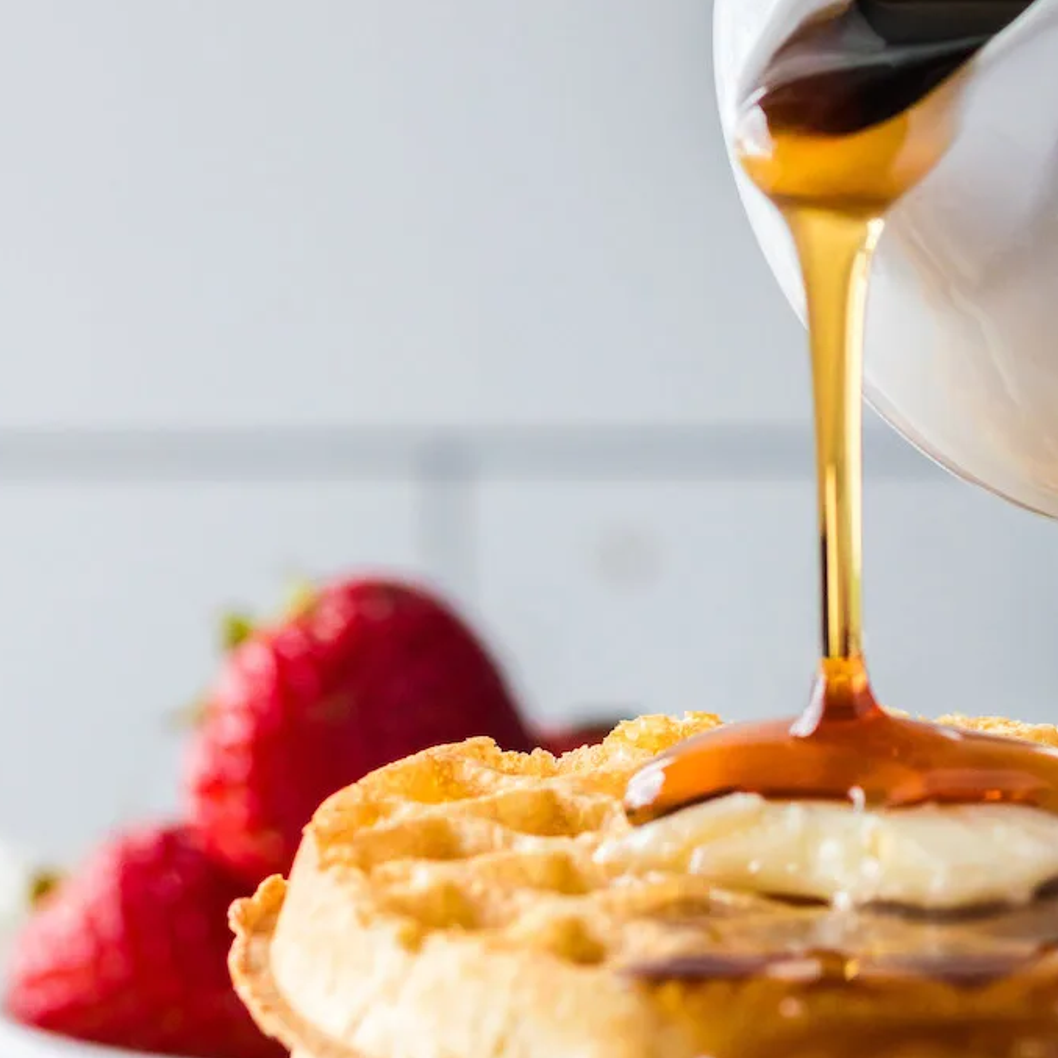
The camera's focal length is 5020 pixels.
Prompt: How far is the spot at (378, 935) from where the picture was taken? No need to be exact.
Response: roughly 34 cm

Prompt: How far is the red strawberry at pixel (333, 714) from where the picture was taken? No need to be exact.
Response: roughly 54 cm

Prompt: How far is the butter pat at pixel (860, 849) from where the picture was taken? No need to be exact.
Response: roughly 34 cm

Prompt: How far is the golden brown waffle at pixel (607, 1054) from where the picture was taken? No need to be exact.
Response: roughly 32 cm

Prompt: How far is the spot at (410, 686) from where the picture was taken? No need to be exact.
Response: roughly 54 cm

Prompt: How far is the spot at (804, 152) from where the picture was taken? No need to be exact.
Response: roughly 35 cm

